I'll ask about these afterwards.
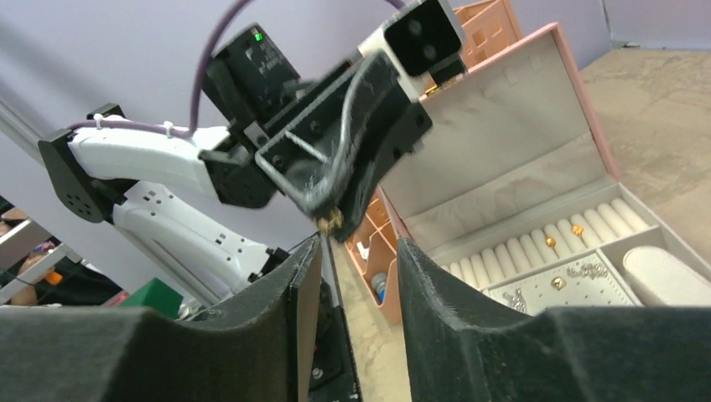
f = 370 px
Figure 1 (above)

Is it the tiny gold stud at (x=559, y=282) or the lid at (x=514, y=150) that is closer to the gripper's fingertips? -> The tiny gold stud.
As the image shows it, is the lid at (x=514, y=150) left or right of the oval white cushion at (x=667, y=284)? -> Left.
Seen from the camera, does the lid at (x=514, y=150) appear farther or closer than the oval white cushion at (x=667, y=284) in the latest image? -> Farther.
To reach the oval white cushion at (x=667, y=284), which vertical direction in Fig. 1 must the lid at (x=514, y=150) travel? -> Down.
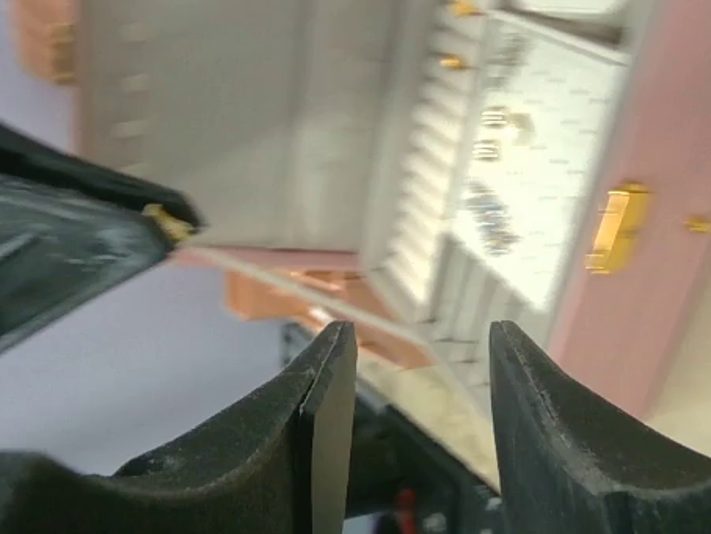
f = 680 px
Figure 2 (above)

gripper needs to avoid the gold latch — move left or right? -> Left.
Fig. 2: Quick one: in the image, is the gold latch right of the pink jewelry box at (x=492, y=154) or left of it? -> Right.
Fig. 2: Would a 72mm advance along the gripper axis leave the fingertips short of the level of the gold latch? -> Yes.
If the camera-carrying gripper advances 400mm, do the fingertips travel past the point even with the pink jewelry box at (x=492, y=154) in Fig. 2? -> Yes.
